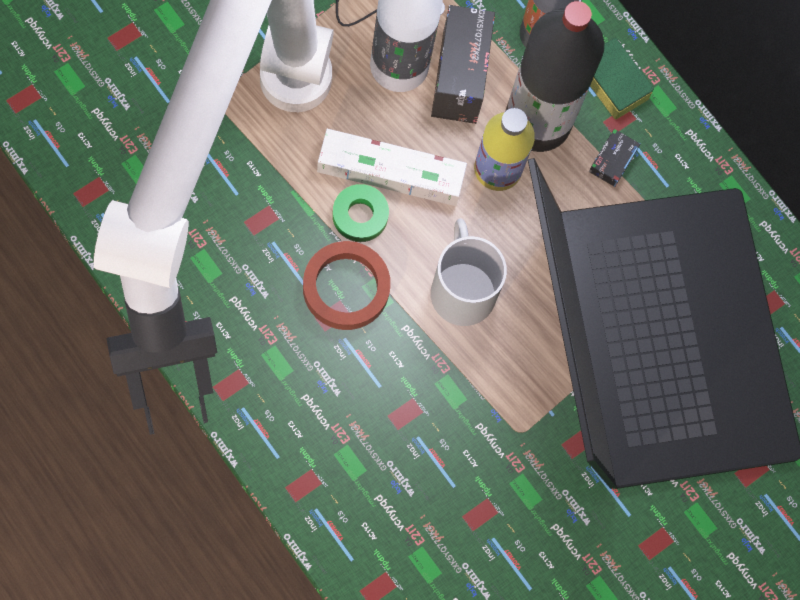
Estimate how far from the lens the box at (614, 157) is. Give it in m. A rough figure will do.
It's about 2.3 metres away.
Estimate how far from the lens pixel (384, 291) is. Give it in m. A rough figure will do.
It's about 2.2 metres away.
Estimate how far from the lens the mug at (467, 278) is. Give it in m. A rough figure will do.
It's about 2.3 metres away.
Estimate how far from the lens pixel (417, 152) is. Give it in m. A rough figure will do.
It's about 2.3 metres away.
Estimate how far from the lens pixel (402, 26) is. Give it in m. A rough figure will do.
It's about 2.2 metres away.
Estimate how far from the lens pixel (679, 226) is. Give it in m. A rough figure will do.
It's about 2.3 metres away.
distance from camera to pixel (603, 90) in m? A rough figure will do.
Looks like 2.3 metres.
